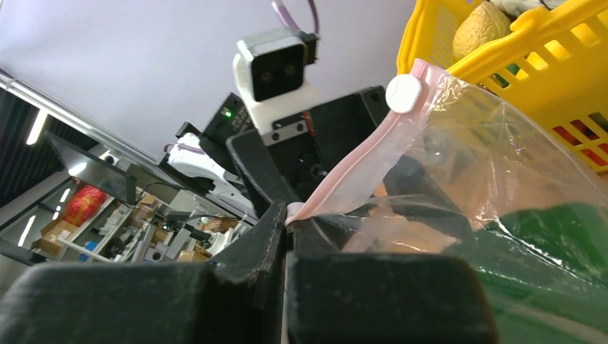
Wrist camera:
<question>How far does the camera sit from pixel (318, 131)? Report lengths in inches.</question>
<answer>approximately 8.9 inches</answer>
<question>depth from camera for pixel (138, 183)
Report lengths in inches.</question>
<answer>approximately 36.4 inches</answer>
<question>what is distance of pixel (33, 169) to the camera
Report lengths in inches.</question>
<answer>approximately 163.8 inches</answer>
<question>Taking 70 inches as the threshold, is pixel (388, 77) beyond it from the camera? Return a boolean.</question>
<answer>false</answer>
<question>Give the depth of pixel (363, 27) relative to the camera. Report lengths in inches.</question>
<answer>approximately 29.1 inches</answer>
<question>depth check: pixel (23, 142) beyond pixel (281, 95)? Return a boolean.</question>
<answer>true</answer>
